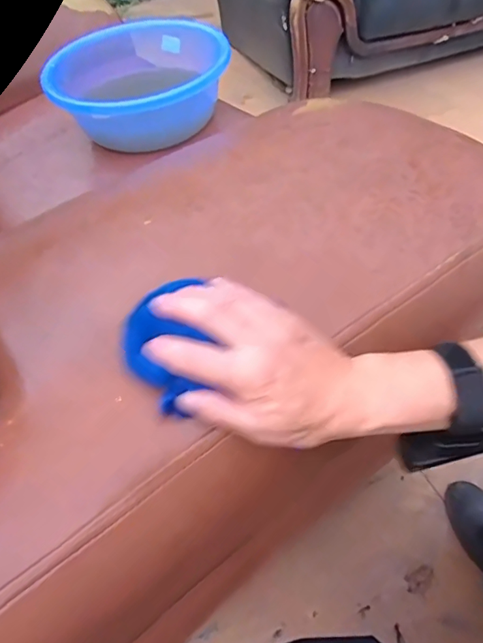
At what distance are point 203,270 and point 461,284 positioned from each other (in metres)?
0.296

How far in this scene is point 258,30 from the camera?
6.285ft

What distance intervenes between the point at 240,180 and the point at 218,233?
10.8 centimetres

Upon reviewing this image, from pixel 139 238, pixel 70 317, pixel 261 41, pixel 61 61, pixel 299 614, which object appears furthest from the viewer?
pixel 261 41

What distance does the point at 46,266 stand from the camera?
44.6cm

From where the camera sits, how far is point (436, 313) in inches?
20.82

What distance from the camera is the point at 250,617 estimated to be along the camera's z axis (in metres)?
0.738

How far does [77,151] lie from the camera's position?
0.871 m

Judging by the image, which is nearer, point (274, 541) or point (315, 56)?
point (274, 541)

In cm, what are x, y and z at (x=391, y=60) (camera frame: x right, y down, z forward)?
(60.6, -105.5, 187.1)

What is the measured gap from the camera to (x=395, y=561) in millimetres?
776

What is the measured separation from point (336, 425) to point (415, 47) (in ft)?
6.784

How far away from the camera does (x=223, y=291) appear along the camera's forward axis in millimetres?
359

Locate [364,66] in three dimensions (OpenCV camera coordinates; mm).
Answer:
(493, -1025, 1854)

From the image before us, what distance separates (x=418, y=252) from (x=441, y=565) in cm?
59.7

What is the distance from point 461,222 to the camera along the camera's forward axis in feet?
1.541

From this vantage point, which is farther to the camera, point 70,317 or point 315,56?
point 315,56

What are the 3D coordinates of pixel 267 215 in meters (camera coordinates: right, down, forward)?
(0.025, -0.104, 0.453)

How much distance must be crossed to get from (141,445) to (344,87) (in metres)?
1.948

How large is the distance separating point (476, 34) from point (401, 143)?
1855 millimetres

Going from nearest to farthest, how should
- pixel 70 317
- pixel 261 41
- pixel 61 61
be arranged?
pixel 70 317
pixel 61 61
pixel 261 41

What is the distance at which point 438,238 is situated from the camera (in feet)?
1.485
